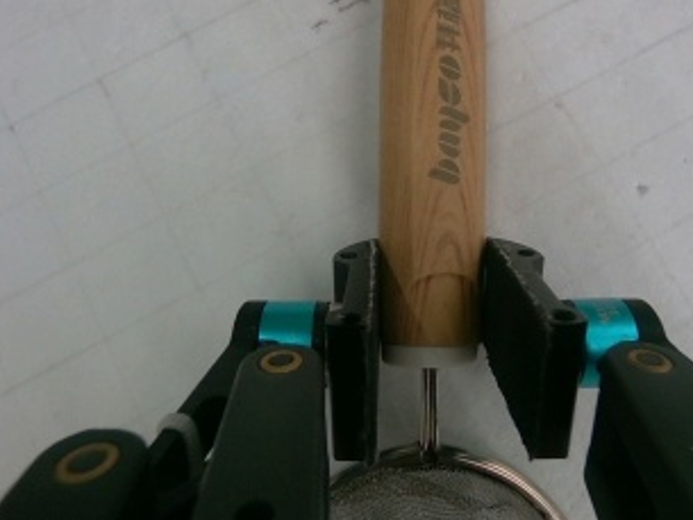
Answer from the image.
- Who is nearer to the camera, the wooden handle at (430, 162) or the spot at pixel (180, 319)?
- the wooden handle at (430, 162)
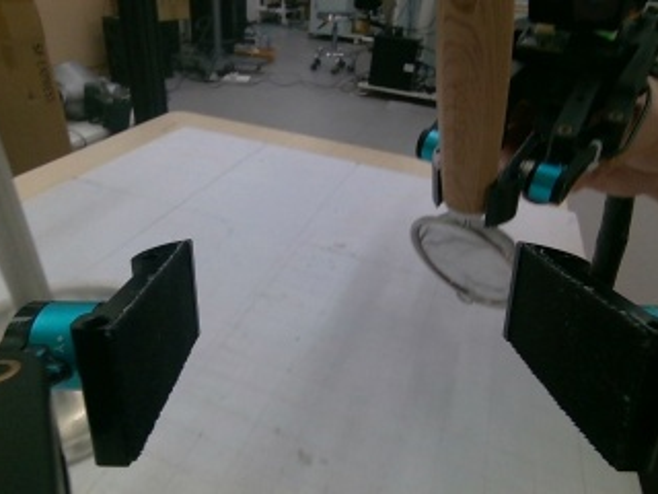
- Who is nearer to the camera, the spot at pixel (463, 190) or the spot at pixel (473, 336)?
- the spot at pixel (463, 190)
